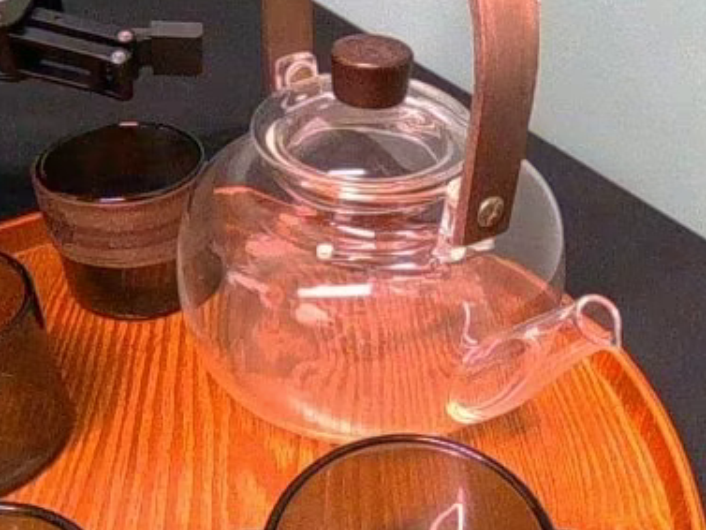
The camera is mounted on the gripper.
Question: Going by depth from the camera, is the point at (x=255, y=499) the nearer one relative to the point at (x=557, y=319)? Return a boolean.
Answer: False

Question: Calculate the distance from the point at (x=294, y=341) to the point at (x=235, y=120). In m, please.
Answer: 0.283 m.

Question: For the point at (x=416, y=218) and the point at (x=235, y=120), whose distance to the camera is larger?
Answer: The point at (x=235, y=120).

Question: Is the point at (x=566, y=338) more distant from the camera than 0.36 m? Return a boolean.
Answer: False

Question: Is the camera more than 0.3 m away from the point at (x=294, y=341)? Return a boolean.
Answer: False

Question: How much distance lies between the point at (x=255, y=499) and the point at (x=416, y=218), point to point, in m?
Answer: 0.106 m.

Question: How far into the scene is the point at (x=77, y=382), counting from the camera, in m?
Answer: 0.283 m.

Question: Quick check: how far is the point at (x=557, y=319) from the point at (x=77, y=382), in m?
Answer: 0.186 m.

